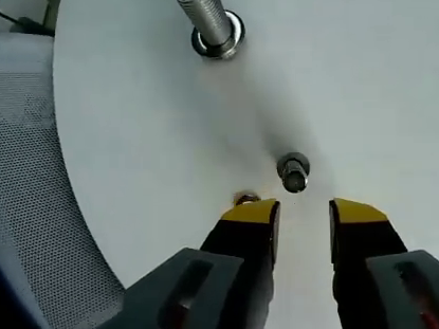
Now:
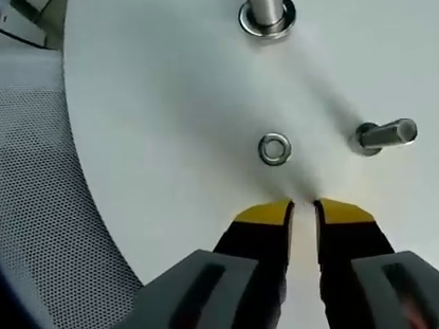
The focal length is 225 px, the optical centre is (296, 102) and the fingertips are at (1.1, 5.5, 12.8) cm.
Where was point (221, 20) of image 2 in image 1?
[182, 33]
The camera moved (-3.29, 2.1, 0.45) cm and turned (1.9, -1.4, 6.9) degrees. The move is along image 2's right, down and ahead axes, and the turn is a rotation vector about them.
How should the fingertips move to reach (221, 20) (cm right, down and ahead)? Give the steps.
Same point in image 1: (182, 33)
Lens distortion: too large to triangulate
Estimated depth ≈ 14.6 cm
Right of the camera ≈ -5.3 cm
Down from the camera ≈ -5.8 cm
Offset = (right, down, depth) - fingertips = (-5.3, -5.8, 14.6) - (1.1, 5.5, 12.8) = (-6.4, -11.3, 1.8) cm
Would the fingertips close on that exact spot? no
